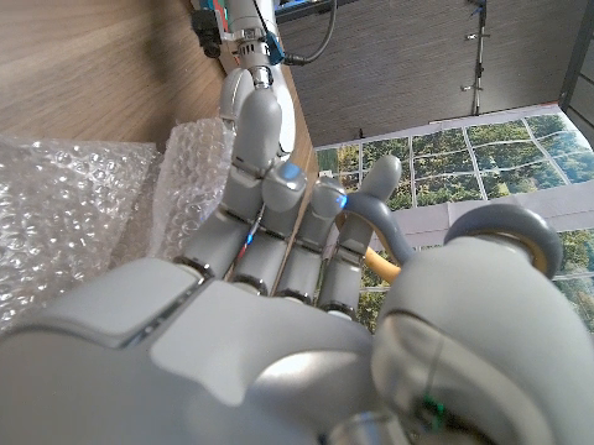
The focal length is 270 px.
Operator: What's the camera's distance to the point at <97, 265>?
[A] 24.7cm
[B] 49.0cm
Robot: A
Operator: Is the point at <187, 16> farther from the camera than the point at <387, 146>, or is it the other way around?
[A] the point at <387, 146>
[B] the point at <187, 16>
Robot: A
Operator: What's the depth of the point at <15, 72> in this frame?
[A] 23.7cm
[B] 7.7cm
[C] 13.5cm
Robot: A
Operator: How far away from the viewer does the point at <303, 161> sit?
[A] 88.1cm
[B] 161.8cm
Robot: A
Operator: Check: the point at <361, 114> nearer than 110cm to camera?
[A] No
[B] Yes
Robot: A
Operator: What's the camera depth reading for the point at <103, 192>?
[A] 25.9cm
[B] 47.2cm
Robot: A
